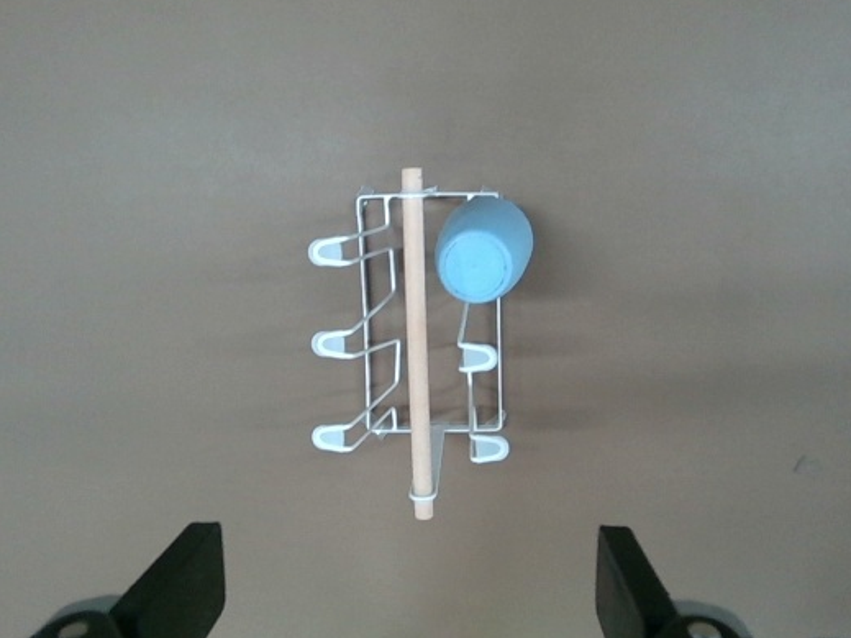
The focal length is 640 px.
<question>For the hand to aim right at the light-blue cup, up or down according to its camera?</question>
<answer>Up</answer>
<question>gripper has to go left to reach the light-blue cup? Return a boolean.</question>
<answer>False</answer>
<question>How far does the hand have to reach forward to get level with the light-blue cup? Roughly is fine.</question>
<answer>0.28 meters</answer>
